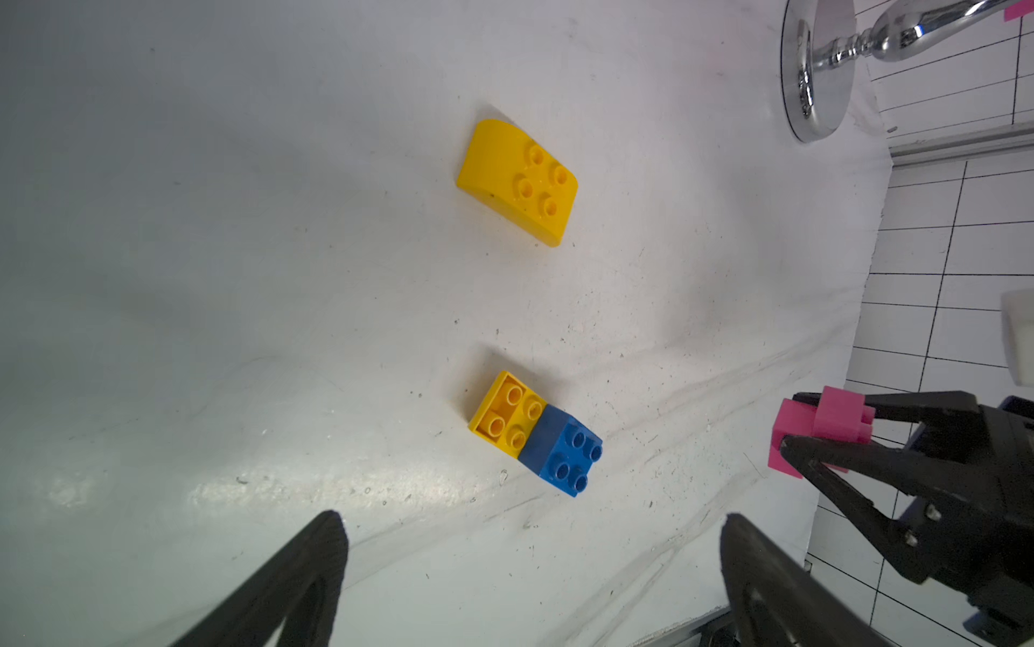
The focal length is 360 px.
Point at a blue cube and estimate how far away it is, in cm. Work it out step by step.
Position in the image: (561, 450)
Opposite edges: (532, 432), (591, 467)
Apparent size = sqrt((591 - 532)^2 + (467 - 432)^2) = 69 px
True size ≈ 3.7 cm
Depth = focal length * true size / apparent size = 360 * 3.7 / 69 = 19.3 cm
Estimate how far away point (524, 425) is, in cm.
19.2
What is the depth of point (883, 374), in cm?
63.6
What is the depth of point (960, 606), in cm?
52.3
